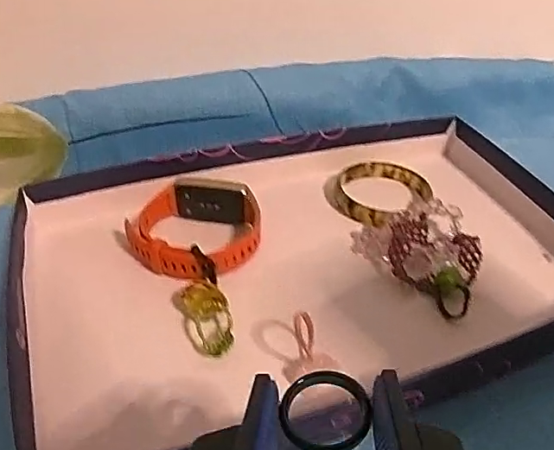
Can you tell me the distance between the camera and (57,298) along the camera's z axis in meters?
0.253

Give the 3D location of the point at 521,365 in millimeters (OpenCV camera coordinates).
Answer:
(112, 65, 221)

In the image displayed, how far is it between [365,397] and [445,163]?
28.1 cm

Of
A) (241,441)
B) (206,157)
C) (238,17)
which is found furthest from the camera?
(238,17)

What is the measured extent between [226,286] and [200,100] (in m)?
0.166

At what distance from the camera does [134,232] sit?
27.0cm

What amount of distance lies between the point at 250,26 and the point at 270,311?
0.227 meters

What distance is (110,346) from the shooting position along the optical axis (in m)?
0.230

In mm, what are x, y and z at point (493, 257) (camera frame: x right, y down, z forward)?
(125, 18, 289)

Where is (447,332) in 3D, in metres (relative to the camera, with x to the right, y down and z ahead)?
(0.081, 0.051, 0.242)

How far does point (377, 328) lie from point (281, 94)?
211 millimetres

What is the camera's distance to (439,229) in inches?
11.37

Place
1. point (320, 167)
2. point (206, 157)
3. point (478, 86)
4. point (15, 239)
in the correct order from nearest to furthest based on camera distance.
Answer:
point (15, 239)
point (206, 157)
point (320, 167)
point (478, 86)

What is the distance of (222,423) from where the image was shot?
20.1 cm

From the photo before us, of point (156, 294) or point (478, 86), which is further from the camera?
point (478, 86)

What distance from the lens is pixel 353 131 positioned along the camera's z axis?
1.137 feet

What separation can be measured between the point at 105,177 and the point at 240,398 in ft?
0.520

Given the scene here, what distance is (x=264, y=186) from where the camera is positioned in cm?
33.2

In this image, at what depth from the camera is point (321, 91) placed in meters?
0.399

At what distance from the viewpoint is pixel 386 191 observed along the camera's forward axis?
1.107 feet

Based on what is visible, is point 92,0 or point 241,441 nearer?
point 241,441

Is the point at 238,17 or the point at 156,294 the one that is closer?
the point at 156,294

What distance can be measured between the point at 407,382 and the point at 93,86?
0.976 feet
